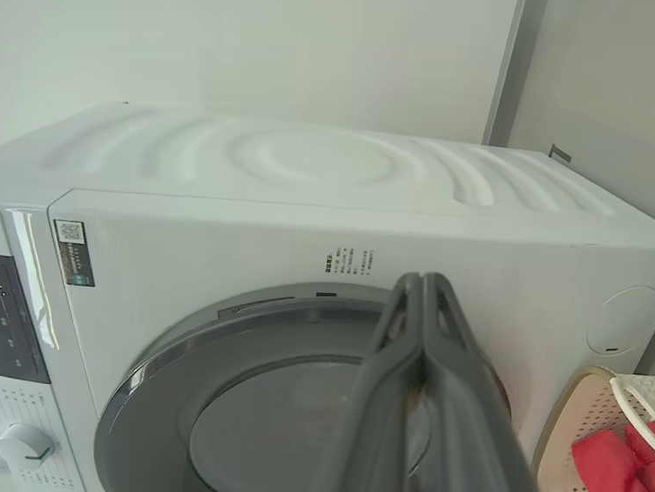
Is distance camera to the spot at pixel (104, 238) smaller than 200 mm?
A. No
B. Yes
A
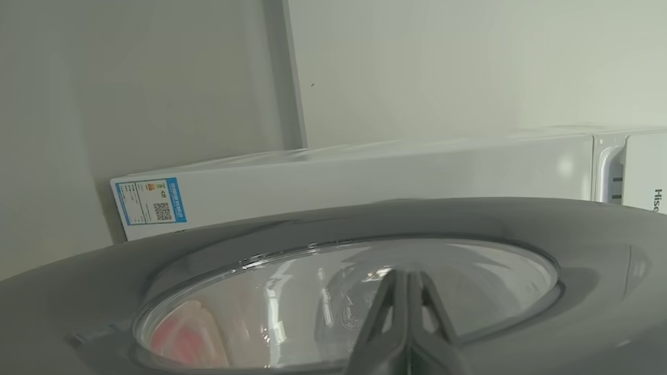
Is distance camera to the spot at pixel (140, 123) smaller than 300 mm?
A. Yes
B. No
B
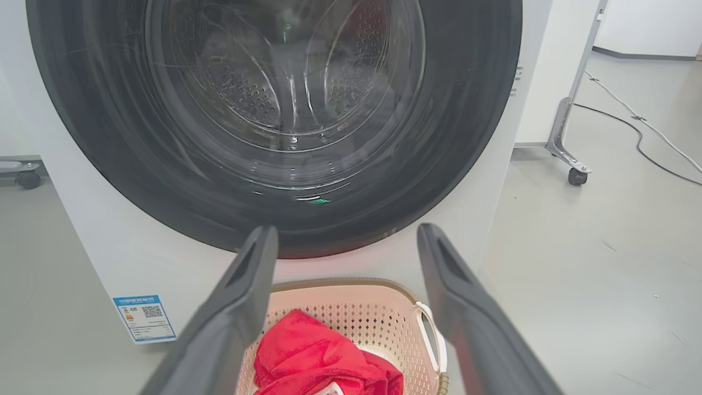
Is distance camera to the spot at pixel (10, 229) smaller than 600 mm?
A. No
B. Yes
A
